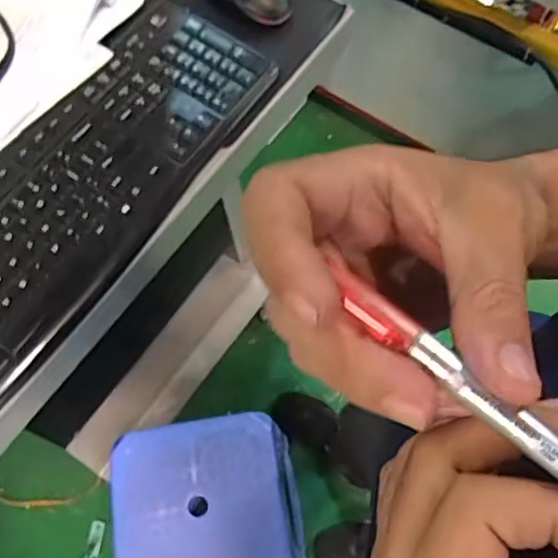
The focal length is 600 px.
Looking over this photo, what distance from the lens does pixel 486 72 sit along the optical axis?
1.361m

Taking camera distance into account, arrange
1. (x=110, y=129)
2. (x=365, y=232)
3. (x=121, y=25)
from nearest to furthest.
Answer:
(x=365, y=232), (x=110, y=129), (x=121, y=25)

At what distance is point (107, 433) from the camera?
4.366ft

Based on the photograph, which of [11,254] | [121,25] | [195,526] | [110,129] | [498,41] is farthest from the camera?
[498,41]

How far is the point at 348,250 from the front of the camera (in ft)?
0.659

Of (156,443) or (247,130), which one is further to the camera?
(156,443)

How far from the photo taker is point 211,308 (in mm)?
1491

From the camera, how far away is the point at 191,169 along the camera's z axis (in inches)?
21.22

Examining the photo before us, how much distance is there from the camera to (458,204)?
0.198 metres

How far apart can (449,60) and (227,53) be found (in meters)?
0.989

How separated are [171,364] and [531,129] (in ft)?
3.465

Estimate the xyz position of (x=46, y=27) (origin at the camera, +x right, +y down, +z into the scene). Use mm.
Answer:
(-226, -245, 582)

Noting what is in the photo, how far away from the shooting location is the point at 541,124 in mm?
1457

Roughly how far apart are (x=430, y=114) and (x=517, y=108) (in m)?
0.266

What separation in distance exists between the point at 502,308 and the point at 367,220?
5.2 centimetres

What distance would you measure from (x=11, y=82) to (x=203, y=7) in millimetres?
211

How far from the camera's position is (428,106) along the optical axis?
1604 millimetres

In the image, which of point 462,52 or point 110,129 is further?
point 462,52

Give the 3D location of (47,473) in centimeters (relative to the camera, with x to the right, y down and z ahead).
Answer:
(-55.5, 46.7, 143.5)

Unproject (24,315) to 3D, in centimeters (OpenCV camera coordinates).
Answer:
(-20.4, 2.9, 47.8)

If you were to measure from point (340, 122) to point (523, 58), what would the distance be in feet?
2.257

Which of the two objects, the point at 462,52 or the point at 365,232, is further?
the point at 462,52

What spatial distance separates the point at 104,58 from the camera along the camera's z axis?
570 mm
